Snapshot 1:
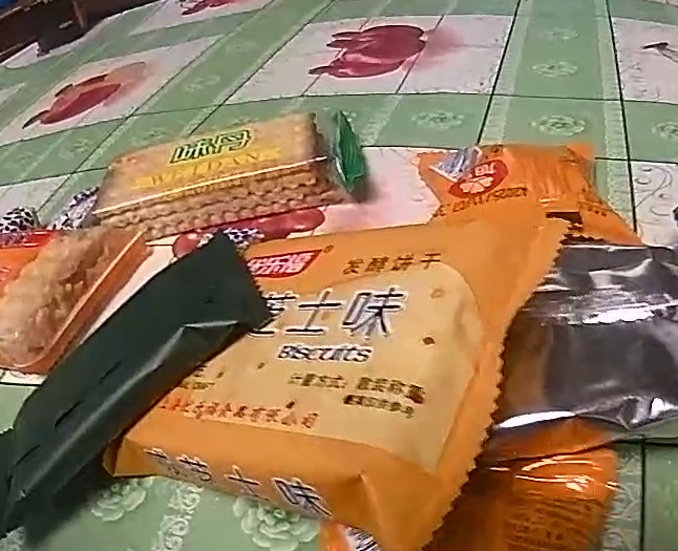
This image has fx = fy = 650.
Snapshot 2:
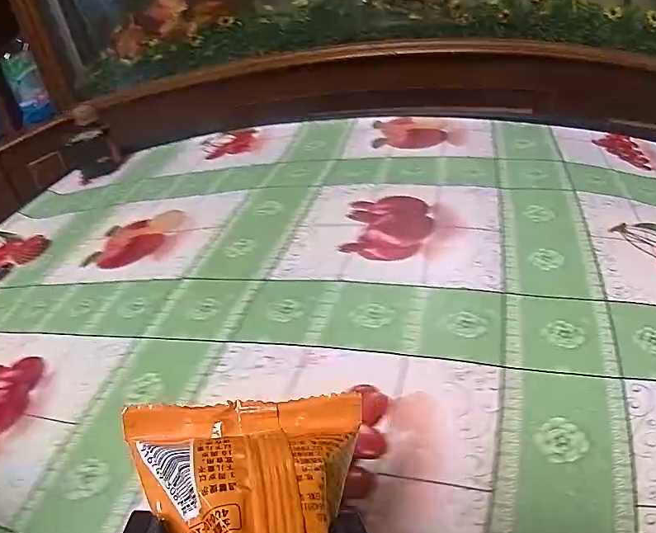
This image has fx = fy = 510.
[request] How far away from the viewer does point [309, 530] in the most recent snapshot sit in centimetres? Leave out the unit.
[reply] 9.5
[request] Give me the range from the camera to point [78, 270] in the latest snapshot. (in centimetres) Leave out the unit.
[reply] 37.1
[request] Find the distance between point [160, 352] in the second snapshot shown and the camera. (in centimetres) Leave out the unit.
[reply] 26.5
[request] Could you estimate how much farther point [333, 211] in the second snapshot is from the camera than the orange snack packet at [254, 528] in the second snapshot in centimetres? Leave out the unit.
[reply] 28.0
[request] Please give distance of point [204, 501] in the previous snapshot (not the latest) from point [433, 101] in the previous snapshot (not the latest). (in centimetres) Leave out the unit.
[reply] 21.3
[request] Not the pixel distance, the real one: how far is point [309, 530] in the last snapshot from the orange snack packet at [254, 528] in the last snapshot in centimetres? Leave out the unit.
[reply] 1.2
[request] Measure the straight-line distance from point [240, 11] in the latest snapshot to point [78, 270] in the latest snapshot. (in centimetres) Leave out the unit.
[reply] 101.8
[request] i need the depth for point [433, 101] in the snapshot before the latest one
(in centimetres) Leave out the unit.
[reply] 29.2
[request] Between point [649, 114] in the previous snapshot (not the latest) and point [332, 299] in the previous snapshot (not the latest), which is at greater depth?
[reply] point [649, 114] in the previous snapshot (not the latest)
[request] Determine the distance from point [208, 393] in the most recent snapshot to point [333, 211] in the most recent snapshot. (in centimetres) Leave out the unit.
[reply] 18.3
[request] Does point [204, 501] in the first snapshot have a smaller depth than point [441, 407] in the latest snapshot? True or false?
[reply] true
